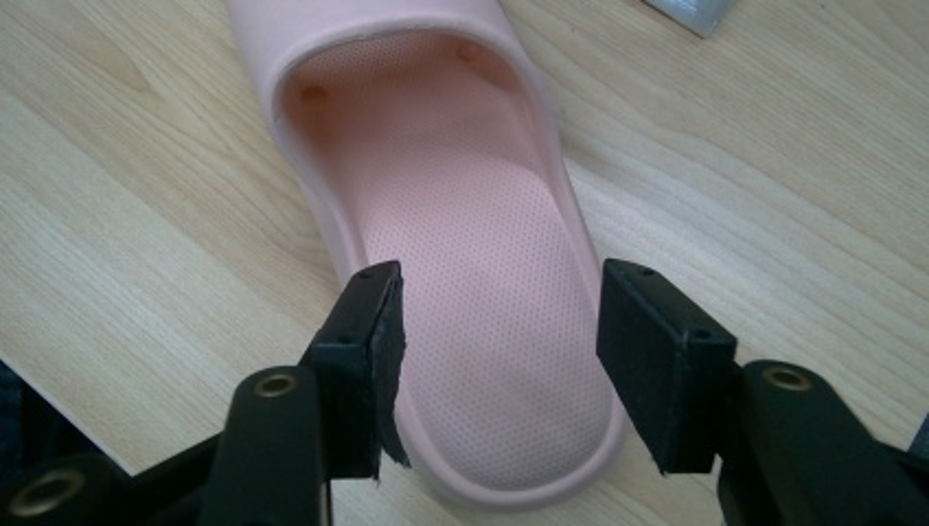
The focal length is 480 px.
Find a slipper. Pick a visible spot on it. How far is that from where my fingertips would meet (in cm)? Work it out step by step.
Where the fingertips would meet: pixel (501, 290), depth ≈ 11.2 cm
Slipper: pixel (397, 82), depth ≈ 19.4 cm
Forward = object depth − fingertip depth = 19.4 − 11.2 = 8.2 cm
Right of the fingertips ≈ -3.6 cm
Down from the fingertips ≈ -8.0 cm
Distance = √(forward² + right² + down²) = √(8.2² + (-3.6)² + (-8.0)²) = 12.0 cm
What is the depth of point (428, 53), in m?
0.197
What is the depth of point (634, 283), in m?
0.090
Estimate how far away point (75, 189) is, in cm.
20.4
